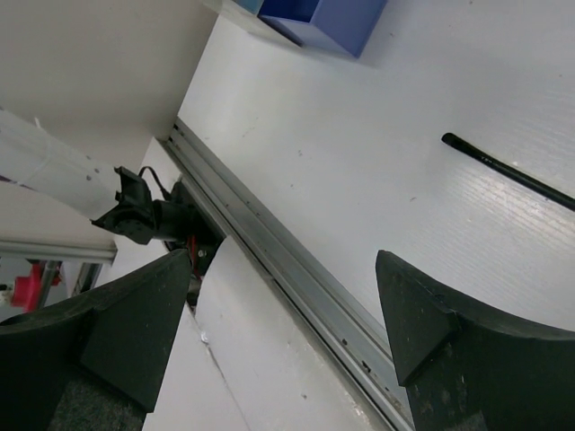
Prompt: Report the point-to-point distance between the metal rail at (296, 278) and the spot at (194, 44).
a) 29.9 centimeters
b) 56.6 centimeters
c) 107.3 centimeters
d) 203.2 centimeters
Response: b) 56.6 centimeters

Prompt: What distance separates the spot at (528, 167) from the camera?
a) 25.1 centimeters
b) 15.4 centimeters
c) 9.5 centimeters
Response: a) 25.1 centimeters

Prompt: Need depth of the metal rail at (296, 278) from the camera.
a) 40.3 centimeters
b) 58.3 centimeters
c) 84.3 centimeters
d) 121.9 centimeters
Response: a) 40.3 centimeters

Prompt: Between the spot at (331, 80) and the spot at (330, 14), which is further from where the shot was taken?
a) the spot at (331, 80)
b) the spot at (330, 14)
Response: a) the spot at (331, 80)

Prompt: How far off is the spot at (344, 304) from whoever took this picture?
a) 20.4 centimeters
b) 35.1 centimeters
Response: b) 35.1 centimeters

